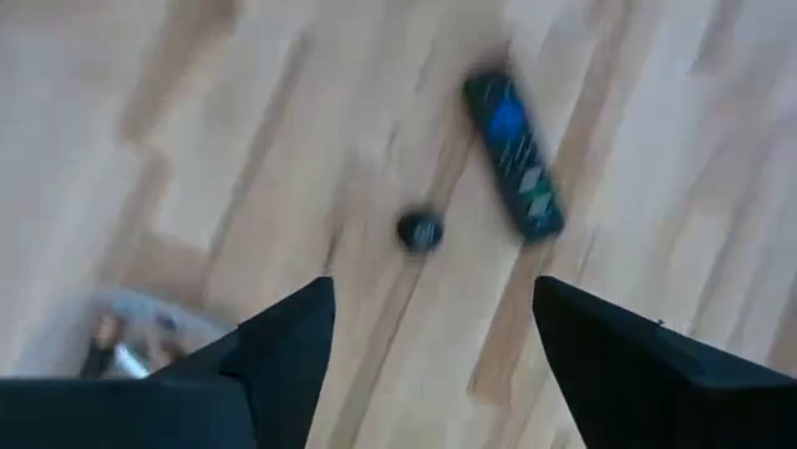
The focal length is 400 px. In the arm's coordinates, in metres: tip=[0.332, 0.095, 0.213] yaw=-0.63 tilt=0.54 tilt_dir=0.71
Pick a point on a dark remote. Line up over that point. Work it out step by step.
Dark remote: pixel (513, 155)
Where the gripper would land: (380, 299)
Gap right in the picture ≈ 0.097 m
Gap up in the picture ≈ 0.107 m
Picture right, in the arm's axes = (cos(yaw), sin(yaw)) = (cos(-0.63), sin(-0.63)) = (0.808, -0.589)
Picture up, in the arm's axes = (-sin(yaw), cos(yaw)) = (0.589, 0.808)
Move = gap right · picture right + gap up · picture up = 0.097 · (0.808, -0.589) + 0.107 · (0.589, 0.808) = (0.141, 0.029) m
Target = tip + move = (0.332, 0.095) + (0.141, 0.029) = (0.473, 0.124) m
Distance to move = √(0.141² + 0.029²) = 0.144 m
Lined up already (within 0.02 m)? 0.144 ≥ 0.02, so no
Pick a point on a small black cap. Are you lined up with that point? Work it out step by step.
Small black cap: pixel (419, 231)
Where the gripper would land: (380, 299)
Gap right in the picture ≈ 0.026 m
Gap up in the picture ≈ 0.050 m
Picture right, in the arm's axes = (cos(yaw), sin(yaw)) = (cos(-0.63), sin(-0.63)) = (0.808, -0.589)
Picture up, in the arm's axes = (-sin(yaw), cos(yaw)) = (0.589, 0.808)
Move = gap right · picture right + gap up · picture up = 0.026 · (0.808, -0.589) + 0.050 · (0.589, 0.808) = (0.050, 0.025) m
Target = tip + move = (0.332, 0.095) + (0.050, 0.025) = (0.382, 0.120) m
Distance to move = √(0.050² + 0.025²) = 0.056 m
Lined up (within 0.02 m)? 0.056 ≥ 0.02, so no
